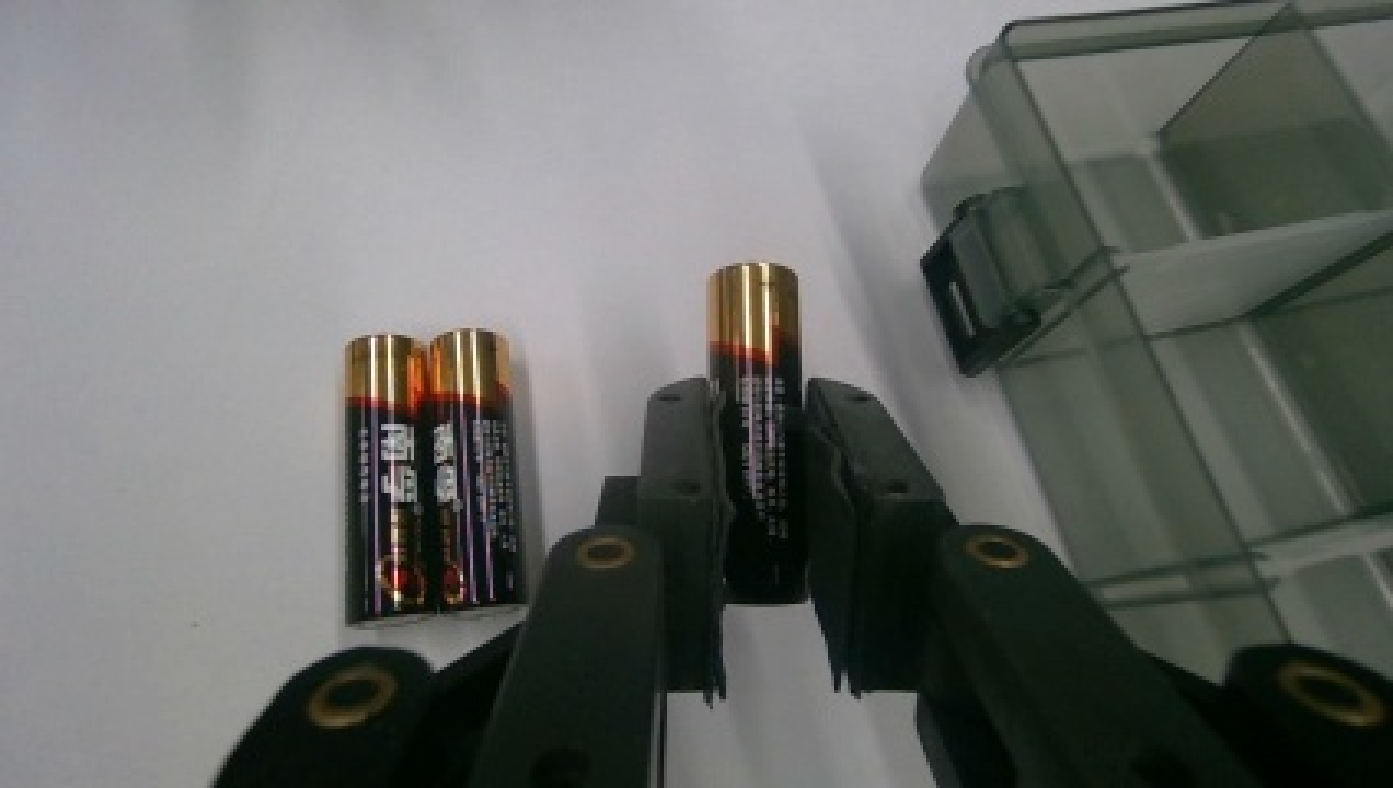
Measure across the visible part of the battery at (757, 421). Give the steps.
Physical span: about 4.4 cm
Opposite edges: (751, 263), (764, 601)
Span in the image = sqrt((764 - 751)^2 + (601 - 263)^2) = 338 px
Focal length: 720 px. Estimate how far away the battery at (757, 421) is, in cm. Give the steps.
Distance = focal length * physical span / span in the image = 720 * 4.4 / 338 = 9.4 cm
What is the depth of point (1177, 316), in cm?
14.5
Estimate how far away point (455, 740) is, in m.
0.060
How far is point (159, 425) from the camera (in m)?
0.130
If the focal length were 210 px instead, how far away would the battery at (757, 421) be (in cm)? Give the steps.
Distance = focal length * physical span / span in the image = 210 * 4.4 / 338 = 2.7 cm
